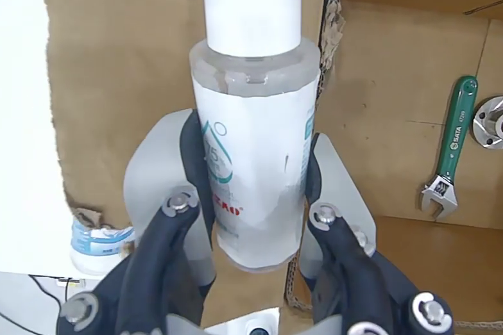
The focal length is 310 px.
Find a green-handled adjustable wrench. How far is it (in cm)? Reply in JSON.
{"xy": [438, 191], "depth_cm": 32.8}
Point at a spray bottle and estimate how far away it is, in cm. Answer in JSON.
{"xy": [256, 74], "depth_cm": 8.1}
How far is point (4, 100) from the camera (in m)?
0.343
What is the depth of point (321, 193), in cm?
9.9
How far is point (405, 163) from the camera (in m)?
0.332
